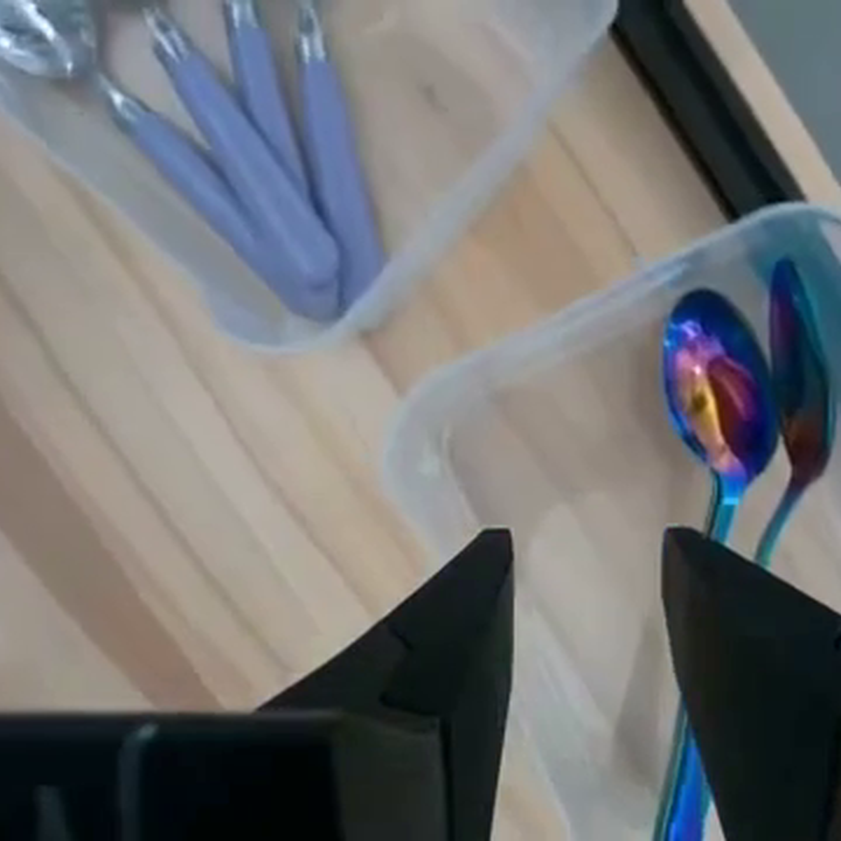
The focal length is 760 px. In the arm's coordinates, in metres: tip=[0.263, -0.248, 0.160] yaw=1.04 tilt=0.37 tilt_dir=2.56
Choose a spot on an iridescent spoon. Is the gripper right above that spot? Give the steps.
Iridescent spoon: at (723, 412)
Going straight down, the gripper lands at: (549, 481)
Gap right in the picture ≈ 0.055 m
Gap up in the picture ≈ 0.024 m
Picture right, in the arm's axes = (cos(yaw), sin(yaw)) = (cos(1.04), sin(1.04)) = (0.506, 0.862)
Picture up, in the arm's axes = (-sin(yaw), cos(yaw)) = (-0.862, 0.506)
Move = gap right · picture right + gap up · picture up = 0.055 · (0.506, 0.862) + 0.024 · (-0.862, 0.506) = (0.007, 0.060) m
New position = tip + move = (0.263, -0.248) + (0.007, 0.060) = (0.270, -0.188) m
Length of the move = √(0.007² + 0.060²) = 0.060 m
Lined up (within 0.02 m)? 0.060 ≥ 0.02, so no
